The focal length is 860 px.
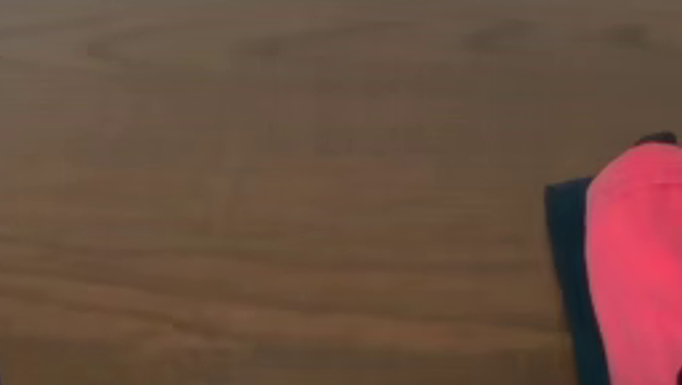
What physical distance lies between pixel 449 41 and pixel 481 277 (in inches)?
8.06

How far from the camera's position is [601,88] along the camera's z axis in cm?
46.0

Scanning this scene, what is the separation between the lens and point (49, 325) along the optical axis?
0.35 metres

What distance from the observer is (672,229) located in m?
0.32

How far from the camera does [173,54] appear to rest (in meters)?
0.52

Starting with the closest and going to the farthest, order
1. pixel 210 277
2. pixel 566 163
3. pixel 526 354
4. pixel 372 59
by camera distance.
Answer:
pixel 526 354
pixel 210 277
pixel 566 163
pixel 372 59

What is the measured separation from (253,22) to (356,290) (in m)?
0.26

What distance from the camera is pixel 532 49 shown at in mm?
501

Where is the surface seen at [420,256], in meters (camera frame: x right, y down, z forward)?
(0.034, 0.026, 0.365)

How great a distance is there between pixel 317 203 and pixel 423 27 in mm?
182

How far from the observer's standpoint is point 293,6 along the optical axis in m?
0.56

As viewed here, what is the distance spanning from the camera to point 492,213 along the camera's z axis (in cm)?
38.3

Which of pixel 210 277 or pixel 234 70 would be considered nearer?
pixel 210 277

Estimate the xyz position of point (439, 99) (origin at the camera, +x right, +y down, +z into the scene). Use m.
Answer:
(0.054, -0.051, 0.461)

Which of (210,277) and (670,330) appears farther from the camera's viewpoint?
(210,277)

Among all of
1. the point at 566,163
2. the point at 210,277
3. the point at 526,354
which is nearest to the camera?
the point at 526,354

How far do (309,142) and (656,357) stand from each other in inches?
8.42

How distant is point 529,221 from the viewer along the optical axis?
1.239 ft

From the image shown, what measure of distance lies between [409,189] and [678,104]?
0.521 ft

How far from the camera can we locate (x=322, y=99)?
469 millimetres

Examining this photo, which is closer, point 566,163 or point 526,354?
point 526,354

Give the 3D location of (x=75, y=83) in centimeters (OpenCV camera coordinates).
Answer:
(-15.0, -6.3, 50.2)

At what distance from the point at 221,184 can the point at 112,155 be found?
0.06 meters
